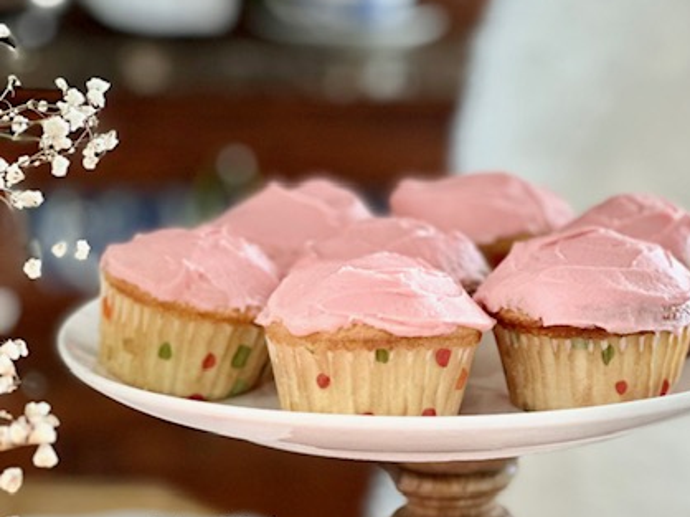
(1) How far off is the pink frosting swirl at (373, 298) from whoever took this picture? No need to be exact. Answer in a sentence.
Solution: The distance between the lens and the pink frosting swirl at (373, 298) is 765 millimeters.
(2) Depth reading at the pink frosted cupcake at (372, 337)? No need to be exact. Answer in a sentence.
Solution: The distance between the lens and the pink frosted cupcake at (372, 337) is 768 millimeters.
(3) What's the distance from my viewpoint to point (363, 336)? No need to be exact. Answer in a sentence.
Solution: Measured from the camera, point (363, 336) is 767 millimeters away.
(4) The cupcake liner at (372, 375) — depth? No need to be exact. Answer in a sentence.
Solution: The depth of the cupcake liner at (372, 375) is 769 millimeters.
(5) If you measured straight from the pink frosting swirl at (373, 298) to the cupcake liner at (372, 375) with a ruler, what would you get? No need to be exact. Answer in a sentence.
Solution: The direct distance between the pink frosting swirl at (373, 298) and the cupcake liner at (372, 375) works out to 24 millimeters.
(6) Along the viewing direction, how far away is point (319, 220)? No need to be exact. Answer in a sentence.
Solution: Measured from the camera, point (319, 220) is 871 millimeters away.
(7) Can you tell how far point (527, 387) is from the camera? No need to be exact. Answer in a sentence.
Solution: The distance between the lens and point (527, 387) is 779 millimeters.
(8) Tell me the distance from the viewpoint to point (344, 357). No need to be exact. Answer in a sentence.
Solution: Along the camera's viewing axis, point (344, 357) is 765 millimeters out.
